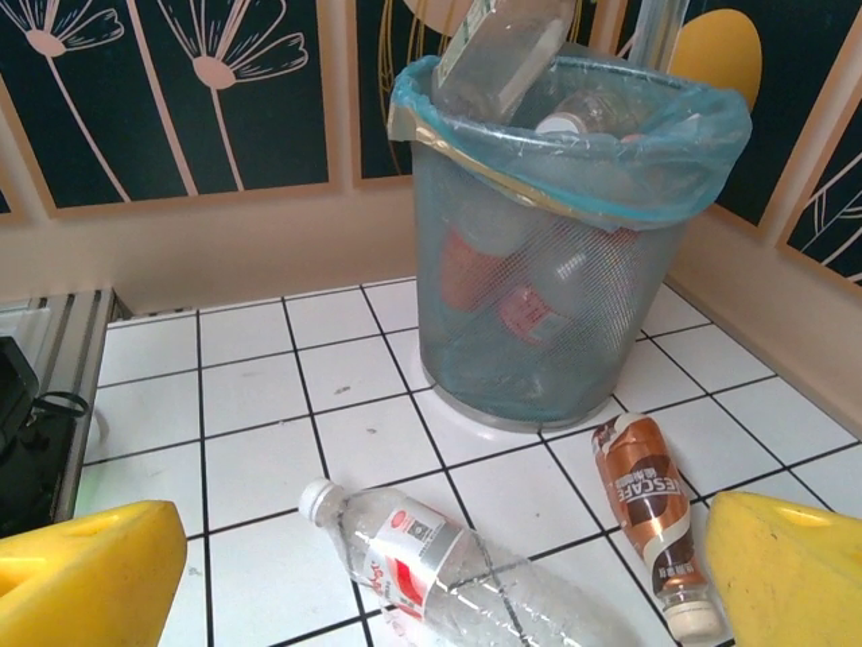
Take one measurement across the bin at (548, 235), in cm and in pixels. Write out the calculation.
Physical span: about 35.4 cm
Opposite edges: (566, 425), (570, 58)
Span in pixels = sqrt((570 - 566)^2 + (425 - 58)^2) = 367 px
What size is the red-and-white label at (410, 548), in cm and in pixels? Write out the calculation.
Physical span: about 6.4 cm
Opposite edges: (387, 599), (429, 509)
Span in pixels = sqrt((429 - 387)^2 + (599 - 509)^2) = 99 px
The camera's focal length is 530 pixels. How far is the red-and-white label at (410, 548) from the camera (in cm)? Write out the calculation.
Depth = focal length * physical span / span in pixels = 530 * 6.4 / 99 = 34.3 cm
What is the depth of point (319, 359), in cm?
57.7
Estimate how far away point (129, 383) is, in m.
0.54
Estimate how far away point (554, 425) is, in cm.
50.4
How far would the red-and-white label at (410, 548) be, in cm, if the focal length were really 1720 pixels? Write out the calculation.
Depth = focal length * physical span / span in pixels = 1720 * 6.4 / 99 = 111.2 cm
